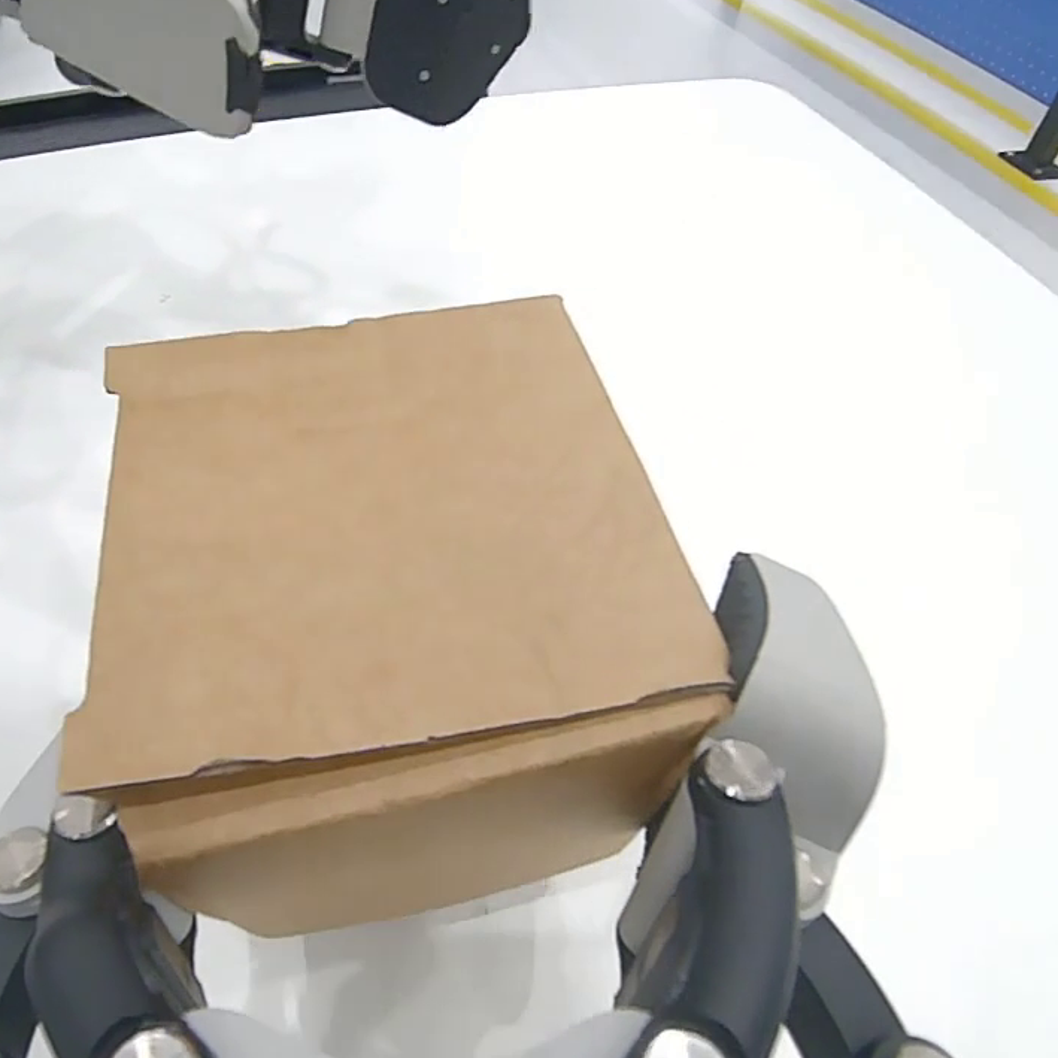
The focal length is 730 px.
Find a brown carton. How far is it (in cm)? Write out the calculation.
Position in the image: (409, 652)
Endpoints: (91, 653), (695, 583)
Size in pixels = sqrt((695 - 91)^2 + (653 - 583)^2) = 608 px
Physical size: about 8.1 cm
Distance = focal length * physical size / size in pixels = 730 * 8.1 / 608 = 9.7 cm
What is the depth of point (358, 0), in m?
0.18
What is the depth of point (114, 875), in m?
0.08
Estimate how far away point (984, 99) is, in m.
2.02
